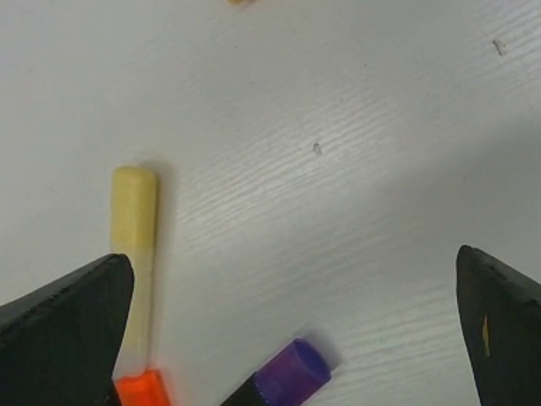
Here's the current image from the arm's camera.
How far must I push the gripper forward so the fingertips line up with the blue cap seen at <298, 369>? A rough figure will do.
Approximately 27 mm.
How far from the camera would you say the orange cap seen at <143, 393> is? A rough figure will do.
Depth: 308 mm.
In the left-right direction, how far is the orange cap seen at <143, 393> from the fingers? A rough figure will do.
88 mm left to line up with the orange cap seen at <143, 393>.
